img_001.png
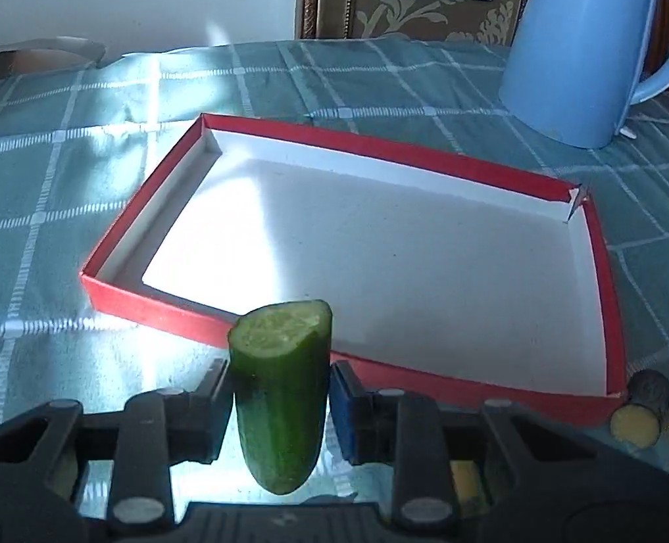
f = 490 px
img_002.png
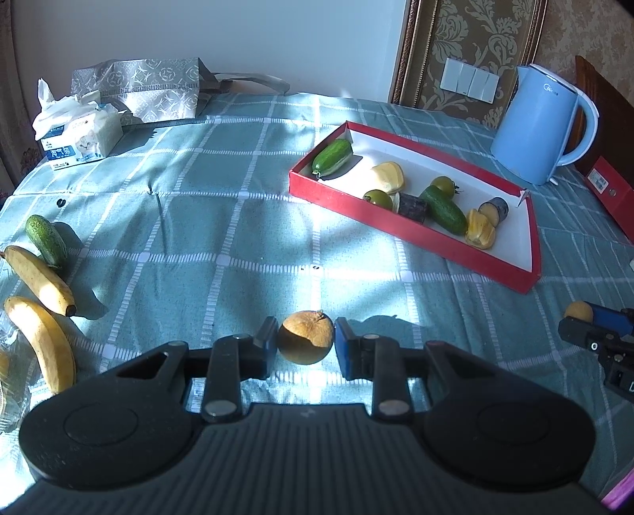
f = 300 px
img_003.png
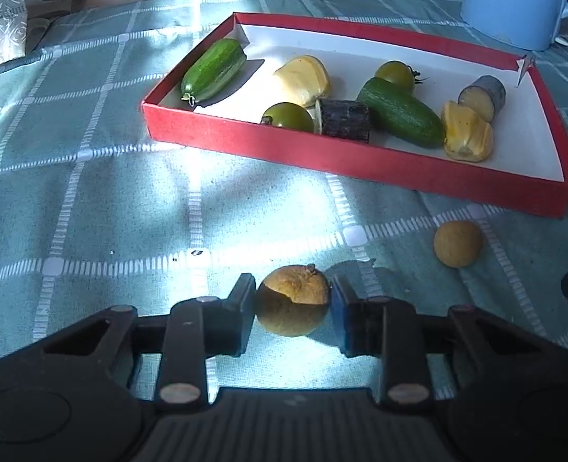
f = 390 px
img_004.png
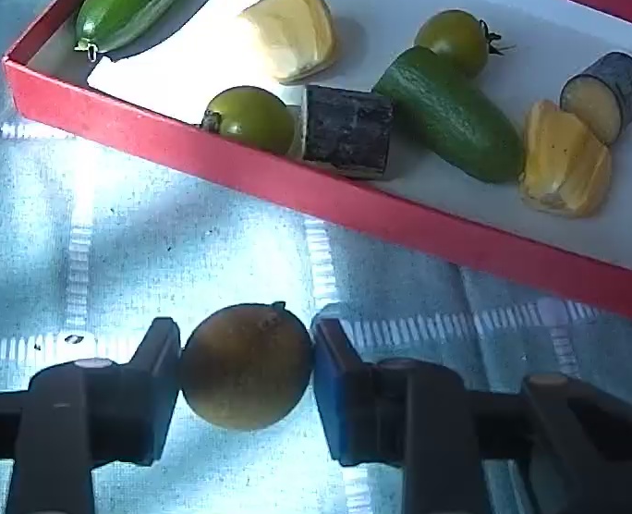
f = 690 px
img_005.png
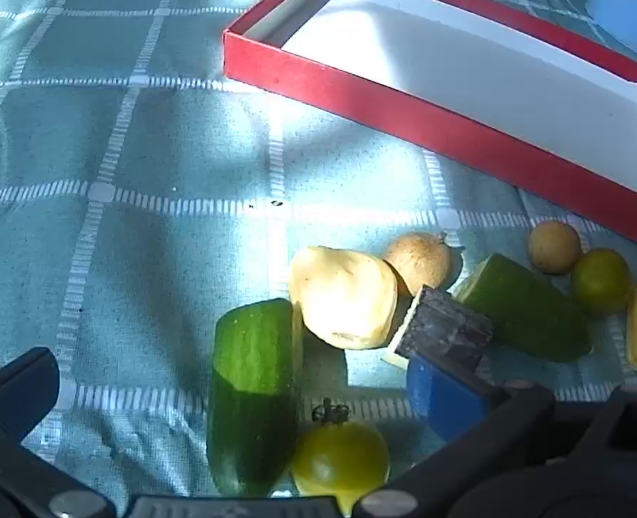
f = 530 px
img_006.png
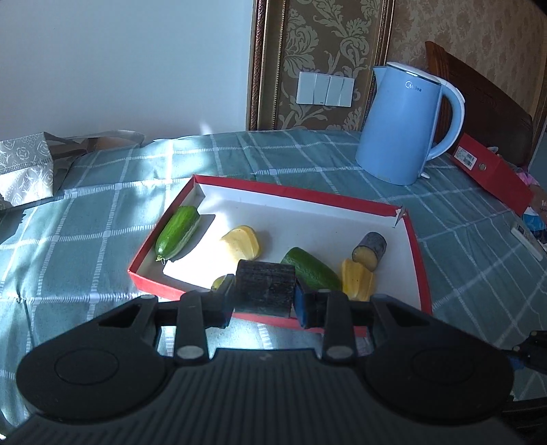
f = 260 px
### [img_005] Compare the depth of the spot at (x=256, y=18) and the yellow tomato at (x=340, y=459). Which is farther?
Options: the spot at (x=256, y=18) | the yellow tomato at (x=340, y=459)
the spot at (x=256, y=18)

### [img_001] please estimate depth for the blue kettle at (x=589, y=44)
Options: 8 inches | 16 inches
16 inches

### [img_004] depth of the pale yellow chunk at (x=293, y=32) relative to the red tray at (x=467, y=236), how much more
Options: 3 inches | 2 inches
2 inches

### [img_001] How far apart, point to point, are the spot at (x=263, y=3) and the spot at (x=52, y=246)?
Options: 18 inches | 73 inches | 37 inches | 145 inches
18 inches

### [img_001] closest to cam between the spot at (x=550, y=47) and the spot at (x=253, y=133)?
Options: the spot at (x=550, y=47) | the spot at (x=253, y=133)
the spot at (x=253, y=133)

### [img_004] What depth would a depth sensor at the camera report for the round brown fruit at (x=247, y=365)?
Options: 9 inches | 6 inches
6 inches

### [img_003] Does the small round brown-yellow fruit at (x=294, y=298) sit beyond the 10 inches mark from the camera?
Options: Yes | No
No

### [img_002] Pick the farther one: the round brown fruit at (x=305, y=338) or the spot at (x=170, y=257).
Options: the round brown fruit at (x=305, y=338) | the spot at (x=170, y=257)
the spot at (x=170, y=257)

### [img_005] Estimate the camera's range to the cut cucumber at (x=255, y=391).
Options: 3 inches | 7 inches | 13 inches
7 inches

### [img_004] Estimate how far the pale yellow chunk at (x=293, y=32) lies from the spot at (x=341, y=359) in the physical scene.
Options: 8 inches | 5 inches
8 inches

